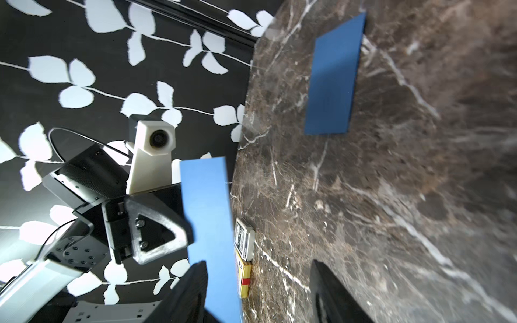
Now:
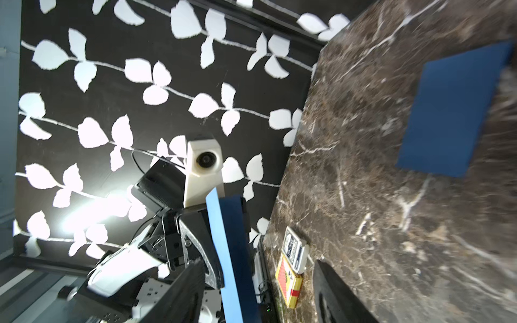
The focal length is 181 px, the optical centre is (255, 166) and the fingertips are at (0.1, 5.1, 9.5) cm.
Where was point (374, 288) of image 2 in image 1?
[300, 251]
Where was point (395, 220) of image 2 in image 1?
[310, 184]
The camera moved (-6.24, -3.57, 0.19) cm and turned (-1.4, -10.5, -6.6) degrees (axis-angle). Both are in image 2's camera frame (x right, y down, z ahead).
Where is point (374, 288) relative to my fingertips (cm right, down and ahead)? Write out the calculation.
In image 1: (300, 251)
Lens distortion: small
Corrected for the turn = (300, 251) rotated by (1.4, 10.5, 6.6) degrees = (326, 257)
Shift in x = 326 − 374 = -48 px
Pixels from centre = 326 − 255 = 71 px
Depth = (focal length × move right − pixels from centre × move ahead) ÷ shift = (181 × (-6.24) − 71 × 0.19) ÷ (-48) = (-1129.44 − 13.49) ÷ (-48) = -1142.93 ÷ (-48) = 23.8 cm
Right of the camera ≈ 15.7 cm
Down from the camera ≈ 15.0 cm
From the fingertips = (right, down, depth) − fingertips = (15.7, 15.0, 23.8) − (0.1, 5.1, 9.5) = (15.6, 9.9, 14.3) cm
Would closing now pinch that exact spot? no
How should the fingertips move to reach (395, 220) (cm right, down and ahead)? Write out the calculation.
In image 1: (310, 184)
Lens distortion: small
Corrected for the turn = (310, 184) rotated by (1.4, 10.5, 6.6) degrees = (346, 189)
Shift in x = 346 − 395 = -49 px
Pixels from centre = 346 − 255 = 91 px
Depth = (focal length × move right − pixels from centre × move ahead) ÷ shift = (181 × (-6.24) − 91 × 0.19) ÷ (-49) = (-1129.44 − 17.29) ÷ (-49) = -1146.73 ÷ (-49) = 23.4 cm
Right of the camera ≈ 18.1 cm
Down from the camera ≈ 6.6 cm
From the fingertips = (right, down, depth) − fingertips = (18.1, 6.6, 23.4) − (0.1, 5.1, 9.5) = (18.0, 1.5, 13.9) cm
Would closing now pinch that exact spot? no
